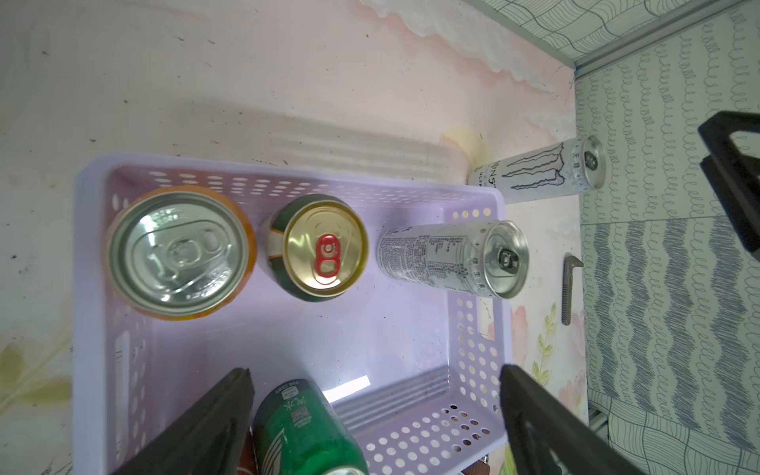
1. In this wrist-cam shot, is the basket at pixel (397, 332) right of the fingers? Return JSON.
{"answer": true}
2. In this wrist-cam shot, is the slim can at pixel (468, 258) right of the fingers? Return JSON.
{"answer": true}
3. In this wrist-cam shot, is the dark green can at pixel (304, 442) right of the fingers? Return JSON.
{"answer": false}
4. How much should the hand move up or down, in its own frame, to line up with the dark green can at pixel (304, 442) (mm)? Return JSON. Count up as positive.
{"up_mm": -105}
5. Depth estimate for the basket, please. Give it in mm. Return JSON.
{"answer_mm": 319}
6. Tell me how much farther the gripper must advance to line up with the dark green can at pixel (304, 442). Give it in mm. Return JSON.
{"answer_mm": 34}
